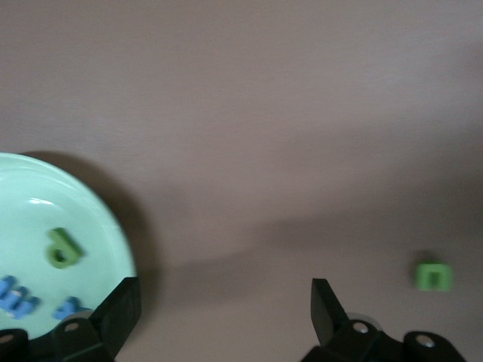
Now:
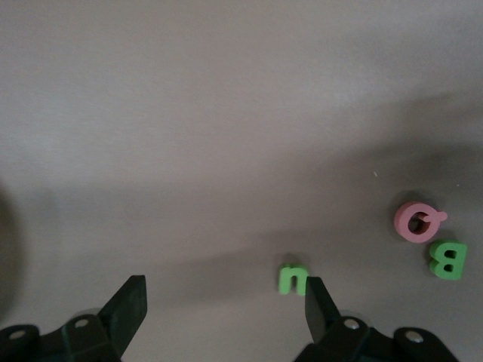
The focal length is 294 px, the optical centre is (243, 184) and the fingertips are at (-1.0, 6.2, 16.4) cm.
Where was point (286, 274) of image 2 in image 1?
[425, 270]
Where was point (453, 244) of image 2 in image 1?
out of view
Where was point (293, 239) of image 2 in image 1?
[431, 235]
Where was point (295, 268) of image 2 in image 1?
[433, 264]
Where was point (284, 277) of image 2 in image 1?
[423, 273]
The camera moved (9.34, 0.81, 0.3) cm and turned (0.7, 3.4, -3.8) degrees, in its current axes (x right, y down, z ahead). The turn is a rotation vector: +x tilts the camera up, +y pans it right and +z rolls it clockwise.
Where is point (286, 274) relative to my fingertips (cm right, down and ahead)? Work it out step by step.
Match in image 1: (425, 270)
Lens distortion: small
Corrected for the turn = (425, 270) rotated by (-0.7, -3.4, 3.8) degrees = (396, 282)
Shift in x = 396 - 286 = 110 px
Pixels from centre = 396 - 243 = 153 px
Depth = (focal length · move right - pixels from centre · move ahead) / shift = (294 · 9.34 - 153 · 0.3) / 110 = (2745.96 - 45.9) / 110 = 2700.06 / 110 = 24.5 cm
Right of the camera = (x - centre x) · depth / focal length = (286 - 243) · 24.5 / 294 = 3.6 cm
Down from the camera = (y - centre y) · depth / focal length = (274 - 184) · 24.5 / 294 = 7.5 cm
Offset = (right, down, depth) - fingertips = (3.6, 7.5, 24.5) - (-1.0, 6.2, 16.4) = (4.6, 1.3, 8.1) cm
Between the fingers? no
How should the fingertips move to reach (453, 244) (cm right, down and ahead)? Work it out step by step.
Match in image 1: out of view, so can't triangulate
Depth ≈ 23.3 cm
Right of the camera ≈ 16.9 cm
Down from the camera ≈ 4.9 cm
Offset = (right, down, depth) - fingertips = (16.9, 4.9, 23.3) - (-1.0, 6.2, 16.4) = (17.9, -1.3, 6.9) cm
Between the fingers? no
